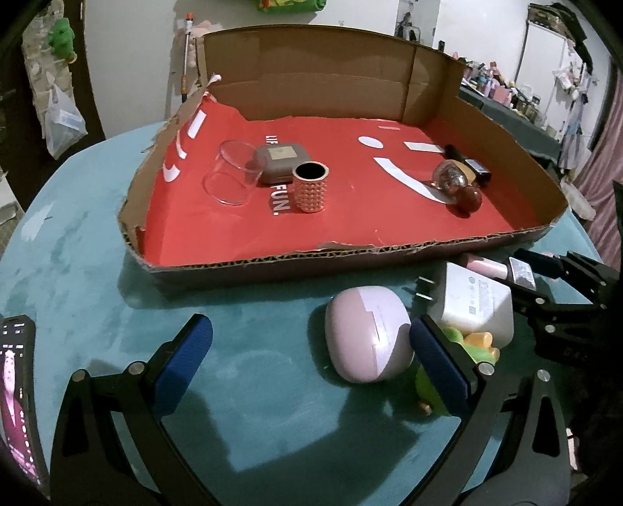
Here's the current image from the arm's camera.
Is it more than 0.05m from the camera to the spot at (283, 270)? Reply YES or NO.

YES.

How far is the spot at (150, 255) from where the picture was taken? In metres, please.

0.104

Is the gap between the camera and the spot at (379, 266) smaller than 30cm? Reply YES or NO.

YES.

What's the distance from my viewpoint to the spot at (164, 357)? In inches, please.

2.7

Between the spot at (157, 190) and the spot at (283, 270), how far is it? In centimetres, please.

8.8

